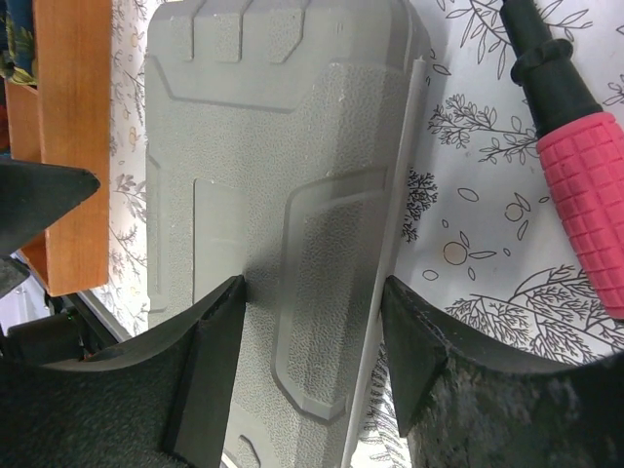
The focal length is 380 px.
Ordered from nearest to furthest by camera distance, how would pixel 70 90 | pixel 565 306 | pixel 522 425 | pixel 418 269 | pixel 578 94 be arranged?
pixel 522 425 < pixel 578 94 < pixel 565 306 < pixel 418 269 < pixel 70 90

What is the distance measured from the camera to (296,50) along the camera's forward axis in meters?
0.116

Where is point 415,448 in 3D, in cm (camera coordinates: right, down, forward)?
(2.6, 5.4, 9.8)

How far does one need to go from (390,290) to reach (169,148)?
110 mm

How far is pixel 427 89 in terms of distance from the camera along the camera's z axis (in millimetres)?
140

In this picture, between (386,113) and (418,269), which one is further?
(418,269)

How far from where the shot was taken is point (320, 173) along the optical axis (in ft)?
0.388

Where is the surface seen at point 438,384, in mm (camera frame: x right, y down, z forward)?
(26, 30, 79)

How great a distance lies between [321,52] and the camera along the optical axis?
0.364 ft

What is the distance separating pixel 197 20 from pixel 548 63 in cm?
11.8

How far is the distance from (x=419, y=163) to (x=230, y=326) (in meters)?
0.092

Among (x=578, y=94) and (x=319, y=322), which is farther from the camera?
(x=319, y=322)

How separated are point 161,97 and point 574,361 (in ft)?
0.602

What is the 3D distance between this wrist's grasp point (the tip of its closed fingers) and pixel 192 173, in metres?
0.068

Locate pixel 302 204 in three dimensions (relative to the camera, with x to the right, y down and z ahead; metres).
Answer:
(-0.004, -0.011, 0.124)

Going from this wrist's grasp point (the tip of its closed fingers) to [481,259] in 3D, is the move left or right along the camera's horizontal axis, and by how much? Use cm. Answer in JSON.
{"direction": "right", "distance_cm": 6.1}

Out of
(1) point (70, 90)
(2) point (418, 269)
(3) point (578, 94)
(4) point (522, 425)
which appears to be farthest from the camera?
(1) point (70, 90)

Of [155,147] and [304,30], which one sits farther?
[155,147]

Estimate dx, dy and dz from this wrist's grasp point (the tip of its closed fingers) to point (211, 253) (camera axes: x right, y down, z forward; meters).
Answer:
(-0.043, -0.012, 0.010)

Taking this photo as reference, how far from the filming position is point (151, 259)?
0.622 feet

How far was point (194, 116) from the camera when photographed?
0.491 ft

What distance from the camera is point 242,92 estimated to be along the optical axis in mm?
132

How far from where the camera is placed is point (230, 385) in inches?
4.71

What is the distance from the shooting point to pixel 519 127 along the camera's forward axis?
0.404ft

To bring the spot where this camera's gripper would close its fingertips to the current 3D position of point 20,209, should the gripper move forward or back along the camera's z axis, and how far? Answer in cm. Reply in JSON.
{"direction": "forward", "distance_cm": 6.7}

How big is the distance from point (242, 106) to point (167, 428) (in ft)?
0.338

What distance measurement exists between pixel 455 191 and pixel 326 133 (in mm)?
56
